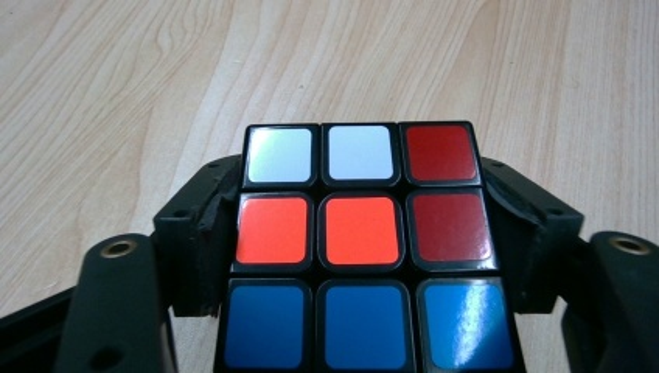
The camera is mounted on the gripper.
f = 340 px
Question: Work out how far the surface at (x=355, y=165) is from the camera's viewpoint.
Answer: 3.4 inches.

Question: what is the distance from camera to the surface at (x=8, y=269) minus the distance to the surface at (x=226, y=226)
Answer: 1.8 inches.

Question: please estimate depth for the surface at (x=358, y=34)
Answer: 6.9 inches.

